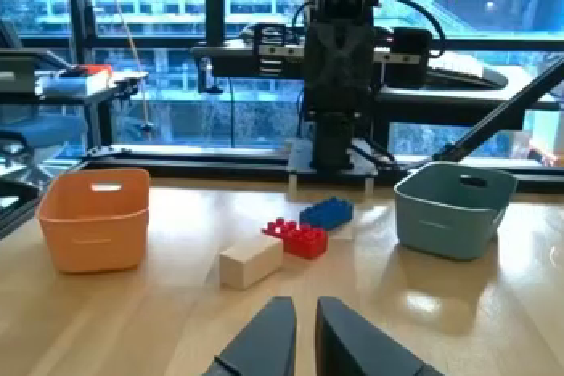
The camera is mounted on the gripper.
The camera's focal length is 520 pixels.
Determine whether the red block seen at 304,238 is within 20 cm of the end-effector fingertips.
No
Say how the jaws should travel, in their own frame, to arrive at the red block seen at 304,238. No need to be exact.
The hand-frame displacement from the fingertips to the red block seen at 304,238 is 4 cm to the right, 14 cm down and 41 cm forward.
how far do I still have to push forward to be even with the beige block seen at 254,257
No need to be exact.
35 cm along the approach axis.
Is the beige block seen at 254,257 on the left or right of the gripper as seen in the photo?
Should be left.
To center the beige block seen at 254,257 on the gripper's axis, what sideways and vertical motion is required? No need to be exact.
Go 1 cm to the left and 13 cm down.
